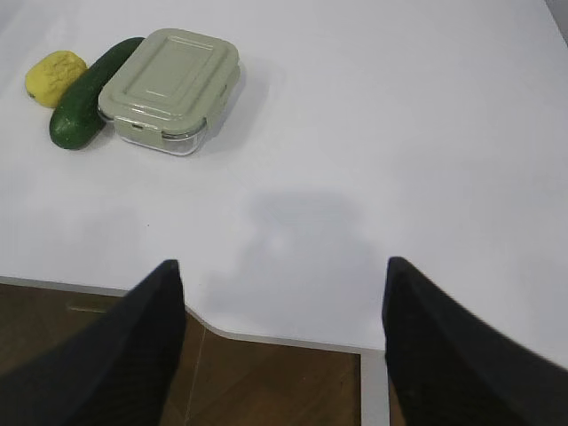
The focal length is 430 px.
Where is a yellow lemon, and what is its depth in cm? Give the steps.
Position in the image: (56, 74)
Edge pixels: (33, 98), (72, 52)
Span in the image = √((72 - 33)² + (98 - 52)²) = 60 px
Real span ≈ 6.2 cm
Depth = focal length · real span / span in the image = 430 · 6.2 / 60 = 44.4 cm
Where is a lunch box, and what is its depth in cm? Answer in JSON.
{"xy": [170, 87], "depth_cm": 39.7}
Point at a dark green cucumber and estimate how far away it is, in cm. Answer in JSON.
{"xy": [90, 93], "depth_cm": 41.5}
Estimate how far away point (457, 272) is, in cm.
36.9
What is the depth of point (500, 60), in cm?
54.0
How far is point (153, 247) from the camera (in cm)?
36.8
